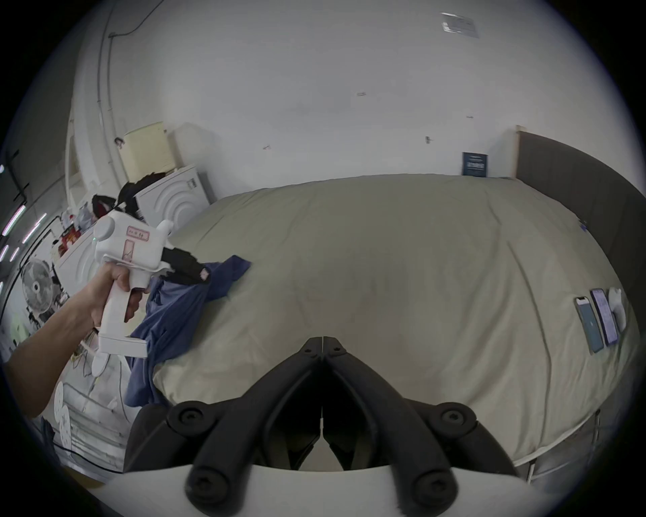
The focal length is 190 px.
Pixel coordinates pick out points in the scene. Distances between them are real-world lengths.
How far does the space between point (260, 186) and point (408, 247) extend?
121.1 centimetres

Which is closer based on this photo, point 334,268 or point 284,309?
point 284,309

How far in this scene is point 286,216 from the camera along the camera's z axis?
0.685 m

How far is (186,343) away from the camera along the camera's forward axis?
11.17 inches

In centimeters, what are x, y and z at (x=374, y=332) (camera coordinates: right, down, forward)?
(7.9, 11.5, 27.4)

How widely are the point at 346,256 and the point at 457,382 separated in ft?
1.084

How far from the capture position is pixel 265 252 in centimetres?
51.2

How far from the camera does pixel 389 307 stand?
11.93 inches

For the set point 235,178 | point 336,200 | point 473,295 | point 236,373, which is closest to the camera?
point 236,373

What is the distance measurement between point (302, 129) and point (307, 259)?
3.111ft

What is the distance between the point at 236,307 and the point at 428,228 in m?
0.506

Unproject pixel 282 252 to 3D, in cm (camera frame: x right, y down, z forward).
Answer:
(-10.7, -1.4, 49.1)

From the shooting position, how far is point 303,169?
1.148 metres

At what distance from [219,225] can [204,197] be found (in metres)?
0.758

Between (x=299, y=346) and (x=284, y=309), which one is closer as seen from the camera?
(x=299, y=346)

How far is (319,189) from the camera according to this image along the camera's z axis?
881mm

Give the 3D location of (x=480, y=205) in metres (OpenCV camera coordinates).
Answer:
(0.548, -0.186, 0.501)

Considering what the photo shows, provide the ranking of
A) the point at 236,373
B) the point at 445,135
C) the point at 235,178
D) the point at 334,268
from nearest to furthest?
the point at 236,373
the point at 334,268
the point at 445,135
the point at 235,178

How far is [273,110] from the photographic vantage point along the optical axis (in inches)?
36.60

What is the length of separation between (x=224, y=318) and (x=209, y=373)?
0.400 ft

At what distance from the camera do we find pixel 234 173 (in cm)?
127.5

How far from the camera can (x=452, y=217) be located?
47.1 cm

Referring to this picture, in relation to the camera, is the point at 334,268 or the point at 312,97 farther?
the point at 312,97
